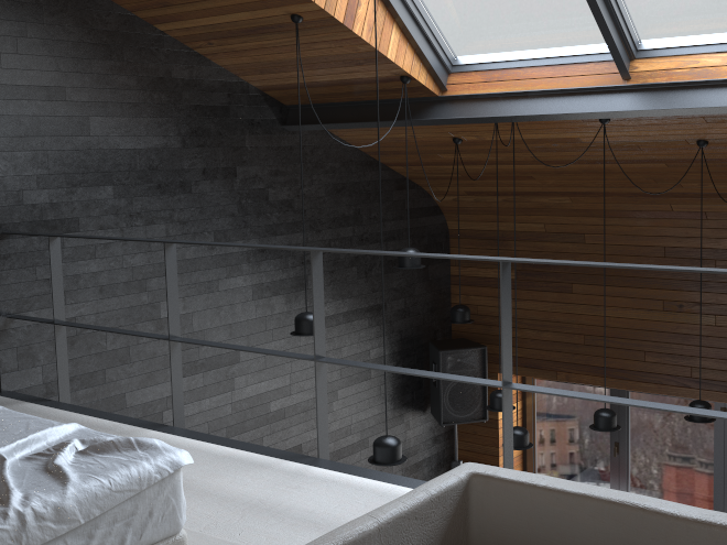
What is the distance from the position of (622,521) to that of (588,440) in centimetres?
730

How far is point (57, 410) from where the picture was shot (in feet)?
17.1

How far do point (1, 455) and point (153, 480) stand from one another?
337 mm

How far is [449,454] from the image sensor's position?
9397mm

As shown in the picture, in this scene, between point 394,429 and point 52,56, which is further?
point 394,429

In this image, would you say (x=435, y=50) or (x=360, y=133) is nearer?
(x=435, y=50)

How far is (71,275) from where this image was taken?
19.5ft

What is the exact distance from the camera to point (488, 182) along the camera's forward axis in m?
8.21

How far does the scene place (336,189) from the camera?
7848mm

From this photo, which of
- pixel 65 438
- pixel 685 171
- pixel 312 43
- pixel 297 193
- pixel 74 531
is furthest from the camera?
pixel 297 193

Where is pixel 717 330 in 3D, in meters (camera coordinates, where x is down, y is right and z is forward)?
(0.47, 2.83, 7.71)

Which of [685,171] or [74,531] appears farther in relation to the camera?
[685,171]

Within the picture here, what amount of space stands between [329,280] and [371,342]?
80 centimetres

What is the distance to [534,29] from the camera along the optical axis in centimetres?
595

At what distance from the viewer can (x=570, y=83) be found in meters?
5.92

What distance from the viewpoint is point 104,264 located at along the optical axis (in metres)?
6.13

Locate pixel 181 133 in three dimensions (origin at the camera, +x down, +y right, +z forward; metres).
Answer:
(-0.93, -1.21, 6.55)

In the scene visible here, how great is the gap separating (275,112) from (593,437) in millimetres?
4280

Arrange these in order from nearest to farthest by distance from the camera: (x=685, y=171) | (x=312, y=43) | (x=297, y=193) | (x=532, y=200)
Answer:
(x=312, y=43) → (x=685, y=171) → (x=297, y=193) → (x=532, y=200)

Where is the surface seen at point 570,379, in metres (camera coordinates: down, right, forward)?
(0.94, 1.83, 8.58)

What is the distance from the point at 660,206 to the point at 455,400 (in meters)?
2.46

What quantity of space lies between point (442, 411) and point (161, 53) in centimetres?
399

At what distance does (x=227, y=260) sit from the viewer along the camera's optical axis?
695cm
